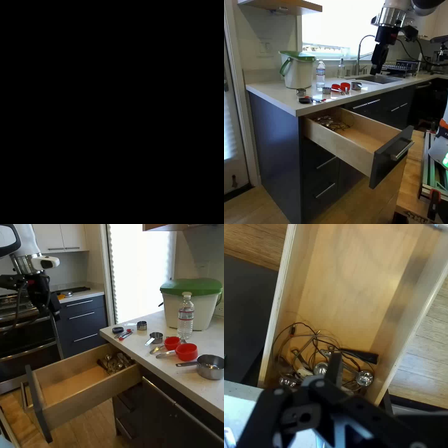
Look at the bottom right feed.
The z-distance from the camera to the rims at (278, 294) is 39.1 centimeters.
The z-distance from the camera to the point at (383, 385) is 49.0 centimeters.
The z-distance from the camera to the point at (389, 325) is 51.4 centimeters.
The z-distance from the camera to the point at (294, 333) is 52.4 centimeters.
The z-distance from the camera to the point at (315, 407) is 11.2 centimeters.
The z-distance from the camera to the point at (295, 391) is 11.9 centimeters.
